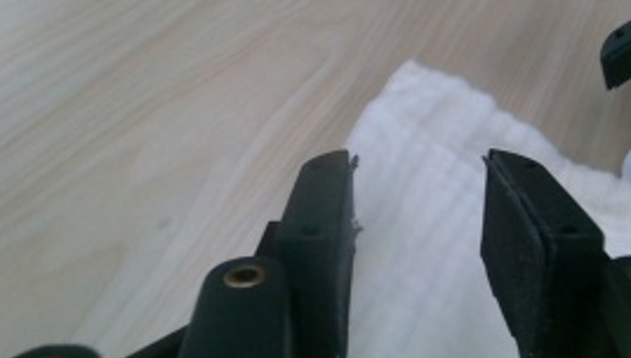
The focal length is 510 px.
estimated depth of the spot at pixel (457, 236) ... 178 millimetres.
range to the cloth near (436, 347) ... 160 millimetres.
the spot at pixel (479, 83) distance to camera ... 225 millimetres.
